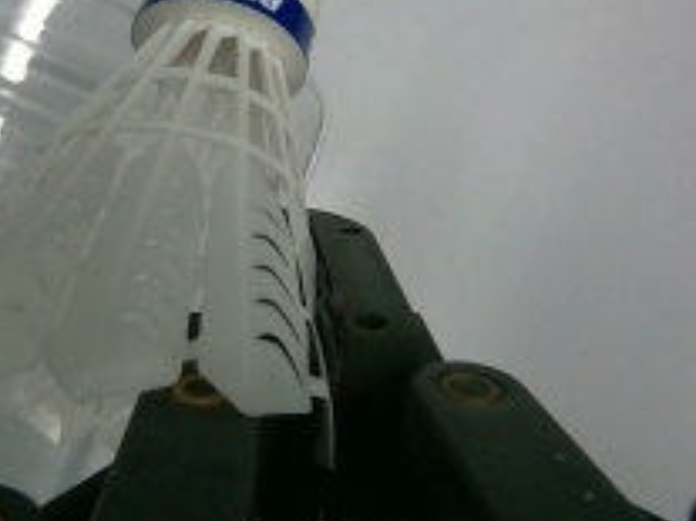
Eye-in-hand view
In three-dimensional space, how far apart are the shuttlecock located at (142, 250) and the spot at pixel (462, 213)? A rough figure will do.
18 cm
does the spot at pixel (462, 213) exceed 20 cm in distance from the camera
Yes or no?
yes
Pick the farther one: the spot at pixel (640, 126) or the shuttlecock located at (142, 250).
the spot at pixel (640, 126)
